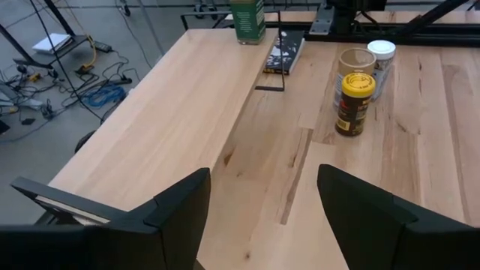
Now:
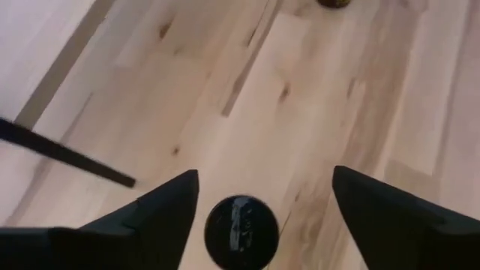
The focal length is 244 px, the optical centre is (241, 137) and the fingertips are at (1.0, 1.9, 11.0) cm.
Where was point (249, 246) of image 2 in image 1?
out of view
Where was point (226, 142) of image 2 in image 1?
[287, 246]
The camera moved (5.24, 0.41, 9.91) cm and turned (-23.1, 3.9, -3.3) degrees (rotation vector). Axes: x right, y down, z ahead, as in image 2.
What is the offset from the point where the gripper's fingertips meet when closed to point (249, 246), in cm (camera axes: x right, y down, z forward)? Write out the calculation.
In image 1: out of view, so can't triangulate
Depth ≈ 13.7 cm
Right of the camera = (x − centre x) × depth ÷ focal length = (249 − 241) × 13.7 ÷ 244 = 0.4 cm
Down from the camera = (y − centre y) × depth ÷ focal length = (246 − 137) × 13.7 ÷ 244 = 6.1 cm
Offset = (right, down, depth) − fingertips = (0.4, 6.1, 13.7) − (1.0, 1.9, 11.0) = (-0.6, 4.2, 2.7) cm
Is that point where the fingertips would close? no
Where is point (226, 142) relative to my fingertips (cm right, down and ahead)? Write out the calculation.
In image 1: (287, 246)
Lens distortion: small
With the camera's turn undone = (287, 246) rotated by (23.1, -3.9, 3.3) degrees = (264, 142)
Disparity in x = 264 − 226 = 38 px
Pixels from centre = 264 − 241 = 23 px
Depth = (focal length × move right − pixels from centre × move ahead) ÷ disparity = (244 × 5.24 − 23 × 9.91) ÷ 38 = (1278.56 − 227.93) ÷ 38 = 1050.63 ÷ 38 = 27.6 cm
Right of the camera = (x − centre x) × depth ÷ focal length = (226 − 241) × 27.6 ÷ 244 = -1.7 cm
Down from the camera = (y − centre y) × depth ÷ focal length = (142 − 137) × 27.6 ÷ 244 = 0.6 cm
Offset = (right, down, depth) − fingertips = (-1.7, 0.6, 27.6) − (1.0, 1.9, 11.0) = (-2.7, -1.3, 16.6) cm
Is that point where the fingertips would close? no
